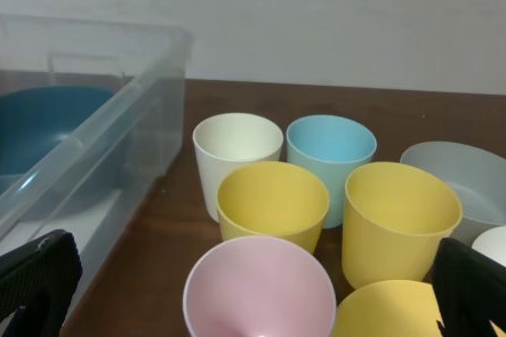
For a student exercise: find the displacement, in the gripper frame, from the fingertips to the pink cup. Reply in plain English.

The end effector reaches the pink cup with its fingertips after moving 5 millimetres right, 116 millimetres down and 96 millimetres forward.

